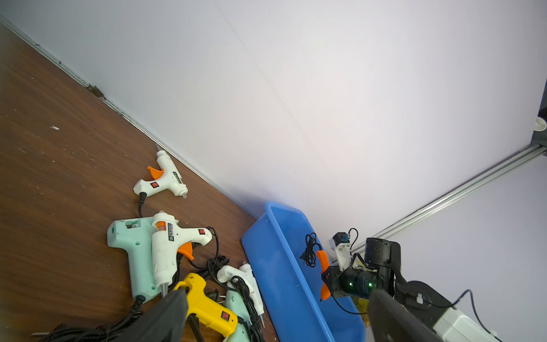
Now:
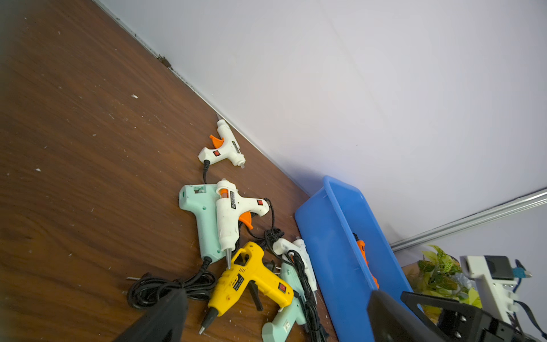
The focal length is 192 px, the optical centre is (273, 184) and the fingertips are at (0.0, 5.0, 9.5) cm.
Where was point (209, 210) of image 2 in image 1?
[143, 245]
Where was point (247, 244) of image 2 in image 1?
[187, 276]
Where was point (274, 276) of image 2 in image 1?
[217, 305]
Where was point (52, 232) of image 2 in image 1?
out of view
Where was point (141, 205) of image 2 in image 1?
[57, 248]
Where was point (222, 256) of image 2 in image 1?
[157, 292]
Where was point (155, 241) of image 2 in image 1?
[74, 286]
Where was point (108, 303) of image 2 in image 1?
out of view
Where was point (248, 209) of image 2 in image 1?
[188, 240]
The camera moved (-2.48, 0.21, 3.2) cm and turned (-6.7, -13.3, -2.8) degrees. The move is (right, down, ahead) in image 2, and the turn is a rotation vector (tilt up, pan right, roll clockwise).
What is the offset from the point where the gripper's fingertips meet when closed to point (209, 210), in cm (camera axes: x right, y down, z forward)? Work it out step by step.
Match in image 1: (143, 245)
Lens distortion: small
With the camera's turn undone = (143, 245) rotated by (6.7, 13.3, 2.8) degrees = (201, 211)
Parallax in x = 201 - 209 = -8 px, too small to triangulate
Depth by eye: about 28.3 cm
Right of the camera: about -9.5 cm
Down from the camera: about 3.6 cm
From the fingertips = (right, down, depth) - fingertips = (-9.5, 3.6, 28.3) - (0.0, 5.0, 9.5) = (-9.5, -1.4, 18.8) cm
Between the fingers? no
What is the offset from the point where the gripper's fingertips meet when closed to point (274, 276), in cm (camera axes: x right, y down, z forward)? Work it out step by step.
Match in image 1: (217, 305)
Lens distortion: small
With the camera's turn undone = (217, 305) rotated by (6.7, 13.3, 2.8) degrees = (260, 270)
Parallax in x = 260 - 274 = -14 px
Pixels from centre = 260 - 273 = -13 px
Depth = (focal length * move right - pixels from centre * move ahead) / parallax = (192 * (-2.48) - (-13) * 3.2) / (-14) = (-476.16 - (-41.6)) / (-14) = -434.56 / (-14) = 31.0 cm
Right of the camera: about 0.1 cm
Down from the camera: about 13.8 cm
From the fingertips = (right, down, depth) - fingertips = (0.1, 13.8, 31.0) - (0.0, 5.0, 9.5) = (0.1, 8.8, 21.5) cm
Between the fingers? no
